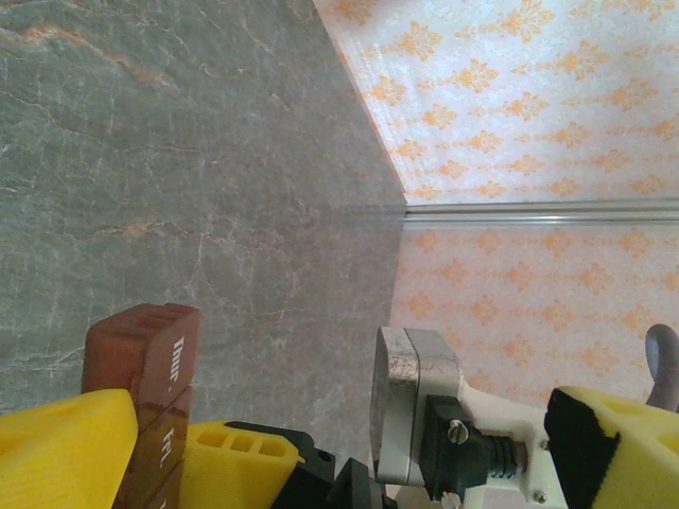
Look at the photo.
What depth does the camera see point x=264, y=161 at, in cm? about 39.6 cm
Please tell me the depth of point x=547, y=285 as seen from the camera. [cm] about 76.5 cm
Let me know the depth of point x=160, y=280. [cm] about 28.8 cm
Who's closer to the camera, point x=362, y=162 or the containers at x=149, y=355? the containers at x=149, y=355
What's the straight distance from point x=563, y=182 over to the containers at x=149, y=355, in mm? about 791 mm
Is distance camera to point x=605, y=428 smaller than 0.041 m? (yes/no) no
